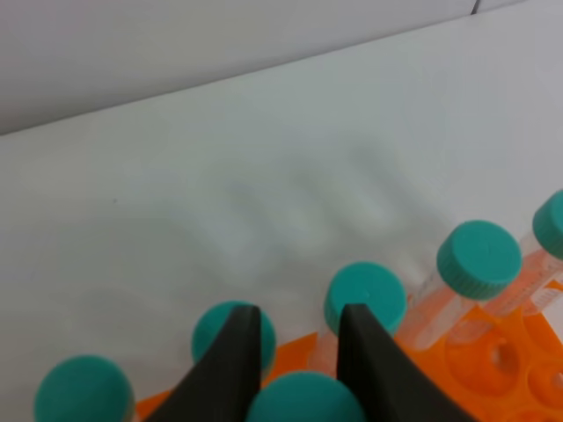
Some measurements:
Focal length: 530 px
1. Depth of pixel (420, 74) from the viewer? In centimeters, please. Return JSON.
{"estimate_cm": 42.9}
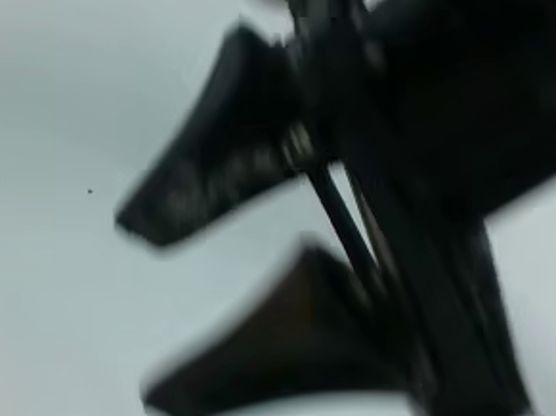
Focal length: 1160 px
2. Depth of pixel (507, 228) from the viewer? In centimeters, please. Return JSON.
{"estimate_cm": 62.3}
